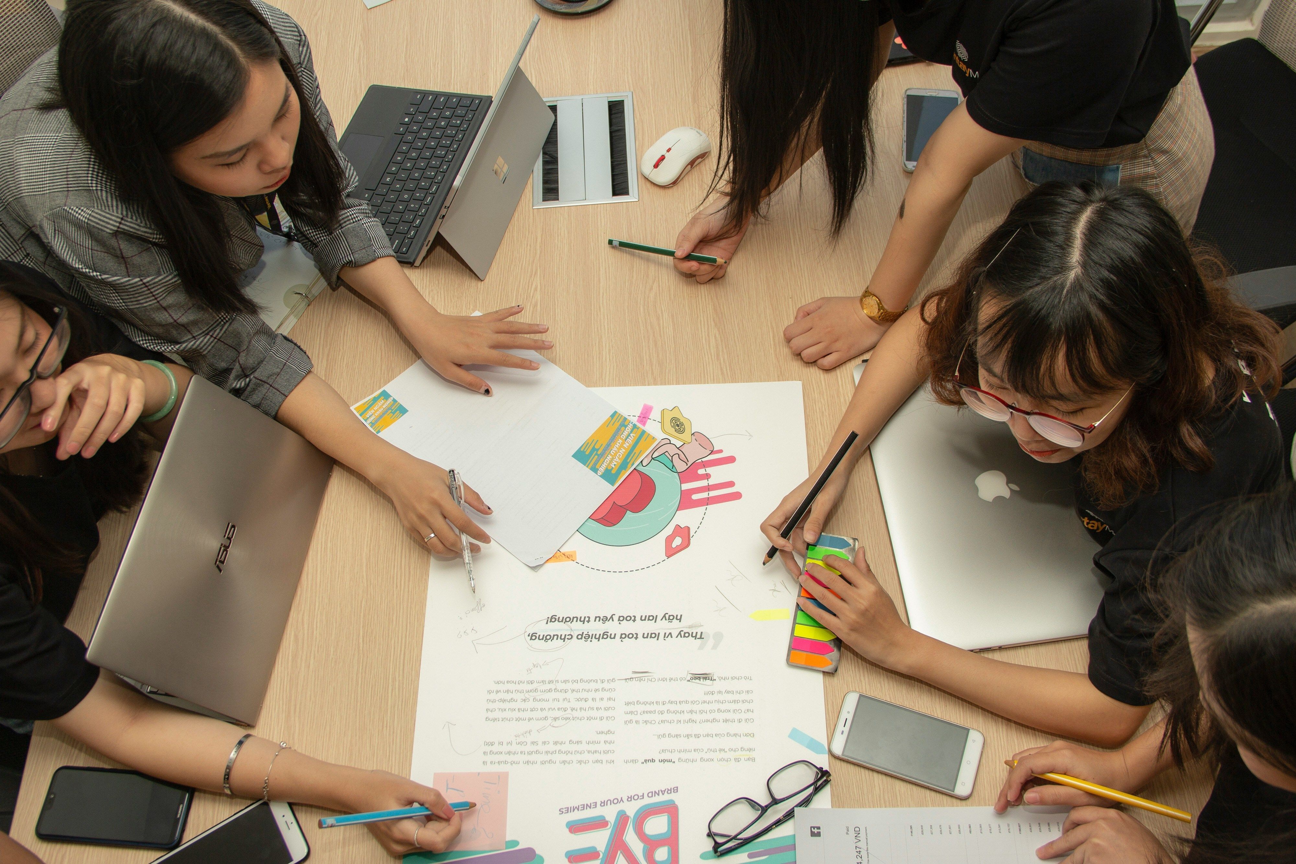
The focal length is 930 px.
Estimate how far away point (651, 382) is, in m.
0.998
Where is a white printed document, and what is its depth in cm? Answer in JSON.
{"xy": [515, 444], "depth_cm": 96.4}
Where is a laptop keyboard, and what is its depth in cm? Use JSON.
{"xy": [423, 166], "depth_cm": 111.1}
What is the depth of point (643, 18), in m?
1.295
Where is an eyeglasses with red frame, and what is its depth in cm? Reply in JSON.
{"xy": [1033, 417], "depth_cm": 79.8}
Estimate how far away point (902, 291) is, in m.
1.008
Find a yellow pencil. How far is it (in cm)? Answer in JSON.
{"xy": [1110, 794], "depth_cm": 75.5}
